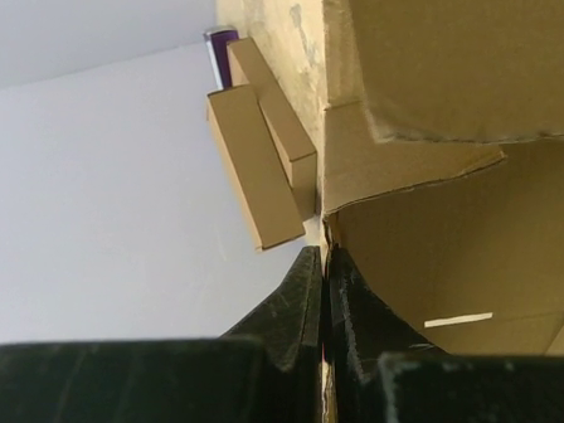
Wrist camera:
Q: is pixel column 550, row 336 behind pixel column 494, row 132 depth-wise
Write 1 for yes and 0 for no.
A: 1
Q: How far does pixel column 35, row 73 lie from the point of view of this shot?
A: Its depth is about 787 millimetres.
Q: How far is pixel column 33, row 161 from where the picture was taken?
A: I'd say 772 millimetres.
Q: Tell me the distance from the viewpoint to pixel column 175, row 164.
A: It's 789 millimetres away.
